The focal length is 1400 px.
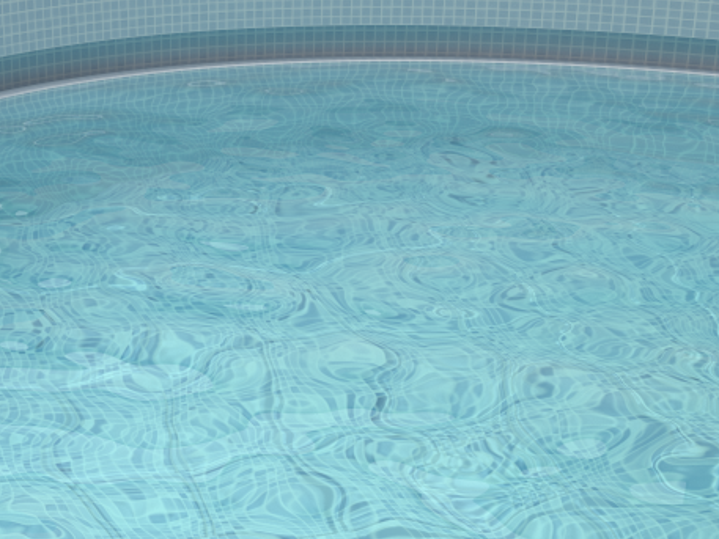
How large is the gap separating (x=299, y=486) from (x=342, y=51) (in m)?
2.87

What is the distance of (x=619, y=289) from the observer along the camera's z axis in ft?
10.2

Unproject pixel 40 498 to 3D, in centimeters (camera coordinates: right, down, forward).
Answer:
(-51, 37, 226)

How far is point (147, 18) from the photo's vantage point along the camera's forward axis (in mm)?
4542

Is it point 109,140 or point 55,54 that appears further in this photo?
point 55,54

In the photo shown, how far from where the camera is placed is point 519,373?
272 cm

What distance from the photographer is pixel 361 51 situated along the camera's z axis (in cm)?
497

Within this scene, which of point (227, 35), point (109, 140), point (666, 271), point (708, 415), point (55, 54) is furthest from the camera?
point (227, 35)

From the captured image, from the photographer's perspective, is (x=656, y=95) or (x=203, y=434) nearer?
(x=203, y=434)

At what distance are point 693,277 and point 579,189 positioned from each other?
0.61 metres

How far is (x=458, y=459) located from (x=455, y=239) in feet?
3.37

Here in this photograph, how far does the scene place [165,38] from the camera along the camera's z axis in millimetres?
4711

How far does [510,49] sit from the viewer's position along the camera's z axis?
502 cm

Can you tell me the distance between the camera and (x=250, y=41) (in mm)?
4843

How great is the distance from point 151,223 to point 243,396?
90 centimetres

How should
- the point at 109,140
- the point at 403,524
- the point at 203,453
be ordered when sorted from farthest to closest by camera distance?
the point at 109,140 → the point at 203,453 → the point at 403,524

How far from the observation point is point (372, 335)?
2854 millimetres

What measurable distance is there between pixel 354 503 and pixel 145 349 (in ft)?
2.20

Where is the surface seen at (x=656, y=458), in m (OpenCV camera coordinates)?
(0.52, 0.33, 2.44)

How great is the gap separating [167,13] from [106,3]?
0.72ft

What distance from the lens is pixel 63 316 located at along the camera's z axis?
114 inches

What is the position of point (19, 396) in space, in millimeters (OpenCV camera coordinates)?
(-618, 231, 2567)

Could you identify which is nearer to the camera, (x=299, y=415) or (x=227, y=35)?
(x=299, y=415)
